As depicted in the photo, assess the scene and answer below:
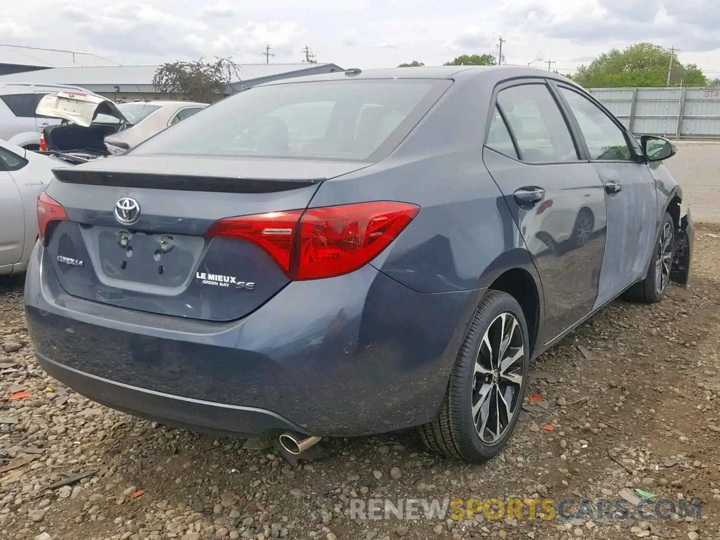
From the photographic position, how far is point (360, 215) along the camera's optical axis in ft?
6.62

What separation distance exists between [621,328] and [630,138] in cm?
127

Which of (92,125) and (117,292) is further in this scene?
(92,125)

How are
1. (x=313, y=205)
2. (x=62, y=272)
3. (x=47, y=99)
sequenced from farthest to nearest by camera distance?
(x=47, y=99), (x=62, y=272), (x=313, y=205)

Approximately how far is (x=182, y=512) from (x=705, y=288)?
4779 millimetres

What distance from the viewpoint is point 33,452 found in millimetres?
2820

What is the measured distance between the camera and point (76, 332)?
88.7 inches

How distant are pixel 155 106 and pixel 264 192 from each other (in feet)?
36.0

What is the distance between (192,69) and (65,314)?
33.8m

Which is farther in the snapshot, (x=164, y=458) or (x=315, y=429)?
(x=164, y=458)

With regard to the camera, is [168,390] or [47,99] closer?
[168,390]

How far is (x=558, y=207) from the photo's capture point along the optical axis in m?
2.96

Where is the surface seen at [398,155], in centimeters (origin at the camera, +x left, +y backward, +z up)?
(-14, -228, 40)

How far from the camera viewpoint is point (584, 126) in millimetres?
3629

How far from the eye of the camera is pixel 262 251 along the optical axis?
1992 mm

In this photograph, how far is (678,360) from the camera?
390 centimetres

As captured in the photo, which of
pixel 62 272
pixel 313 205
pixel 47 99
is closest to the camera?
pixel 313 205

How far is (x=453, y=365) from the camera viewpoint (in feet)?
7.74

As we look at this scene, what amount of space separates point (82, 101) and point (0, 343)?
142 inches

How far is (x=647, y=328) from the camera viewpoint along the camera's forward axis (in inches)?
176

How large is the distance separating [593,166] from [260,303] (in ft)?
7.36

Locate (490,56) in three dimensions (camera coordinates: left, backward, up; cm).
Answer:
(-1524, -7575, 2484)

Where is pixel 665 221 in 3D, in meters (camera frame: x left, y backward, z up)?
(-2.19, -4.66, 0.35)
